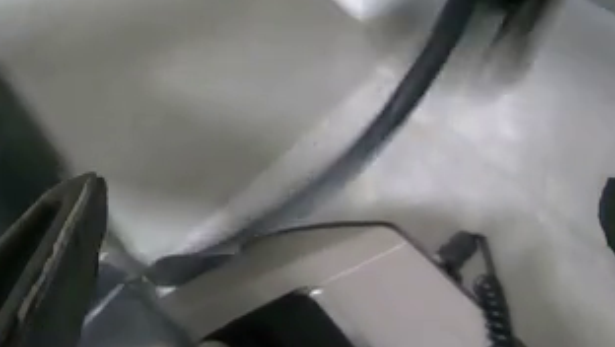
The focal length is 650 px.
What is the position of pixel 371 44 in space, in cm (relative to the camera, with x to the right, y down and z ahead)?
(9.3, -18.8, 95.0)

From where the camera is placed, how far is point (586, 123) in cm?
79.9

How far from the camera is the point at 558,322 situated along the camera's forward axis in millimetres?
726

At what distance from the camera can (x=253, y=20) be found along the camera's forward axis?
0.810 metres

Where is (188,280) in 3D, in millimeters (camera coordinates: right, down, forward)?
(-119, 108, 638)

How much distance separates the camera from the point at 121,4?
2.310ft

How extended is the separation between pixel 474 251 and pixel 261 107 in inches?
13.95

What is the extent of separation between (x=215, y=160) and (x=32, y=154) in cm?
39.3

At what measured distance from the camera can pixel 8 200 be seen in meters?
0.520

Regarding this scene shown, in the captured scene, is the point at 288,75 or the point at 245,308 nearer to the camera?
the point at 245,308

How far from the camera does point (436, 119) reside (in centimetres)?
90.2

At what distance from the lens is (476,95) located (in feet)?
2.904

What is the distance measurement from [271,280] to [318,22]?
397 mm

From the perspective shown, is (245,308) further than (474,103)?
No

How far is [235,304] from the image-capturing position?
24.00 inches

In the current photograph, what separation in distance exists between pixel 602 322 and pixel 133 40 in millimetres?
618

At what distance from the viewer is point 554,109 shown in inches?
32.44

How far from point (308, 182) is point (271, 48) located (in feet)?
0.723

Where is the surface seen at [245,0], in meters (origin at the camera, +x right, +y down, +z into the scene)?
(-0.075, -0.207, 0.786)

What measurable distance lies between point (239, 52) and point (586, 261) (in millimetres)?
493
